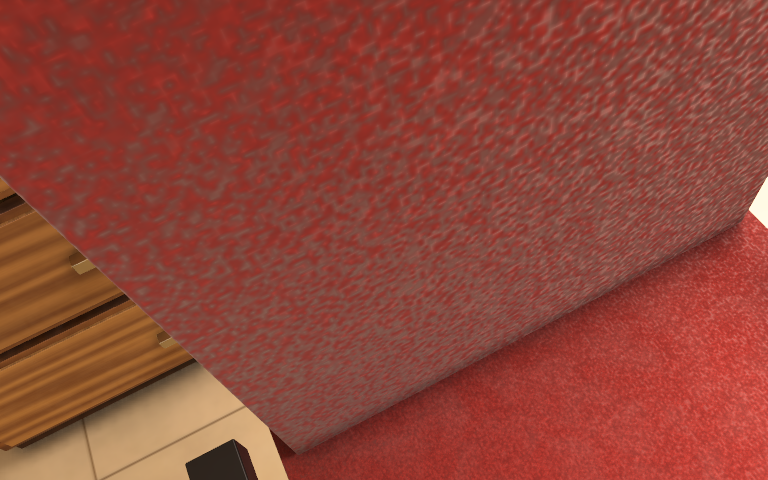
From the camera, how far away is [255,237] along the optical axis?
1.402ft

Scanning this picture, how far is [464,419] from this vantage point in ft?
2.495

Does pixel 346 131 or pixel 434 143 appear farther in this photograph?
pixel 434 143

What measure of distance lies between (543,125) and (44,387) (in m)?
1.030

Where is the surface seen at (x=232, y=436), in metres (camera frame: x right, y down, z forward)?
(-0.296, 0.383, 1.310)

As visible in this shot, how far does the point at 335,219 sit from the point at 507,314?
0.330m

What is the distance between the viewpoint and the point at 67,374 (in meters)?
1.156

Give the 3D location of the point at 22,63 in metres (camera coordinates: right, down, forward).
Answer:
(-0.147, -0.072, 0.273)

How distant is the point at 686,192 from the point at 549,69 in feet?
1.083

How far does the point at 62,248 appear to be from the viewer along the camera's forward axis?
3.041 ft

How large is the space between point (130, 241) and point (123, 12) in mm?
145

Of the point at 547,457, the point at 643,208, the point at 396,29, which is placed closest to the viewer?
the point at 396,29

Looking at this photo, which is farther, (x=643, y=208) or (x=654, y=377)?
(x=654, y=377)

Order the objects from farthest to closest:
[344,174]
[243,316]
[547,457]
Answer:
1. [547,457]
2. [243,316]
3. [344,174]

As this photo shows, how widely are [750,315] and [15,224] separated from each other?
0.904 m

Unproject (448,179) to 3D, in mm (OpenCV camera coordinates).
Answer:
(46, -43, 474)

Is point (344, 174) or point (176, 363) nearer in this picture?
point (344, 174)

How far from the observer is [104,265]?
0.385m

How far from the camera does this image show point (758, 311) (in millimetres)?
774

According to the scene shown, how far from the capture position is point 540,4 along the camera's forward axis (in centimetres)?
38.1

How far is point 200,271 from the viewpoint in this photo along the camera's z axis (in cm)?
42.9

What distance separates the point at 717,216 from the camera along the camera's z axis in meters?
0.779

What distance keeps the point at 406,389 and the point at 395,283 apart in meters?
0.243
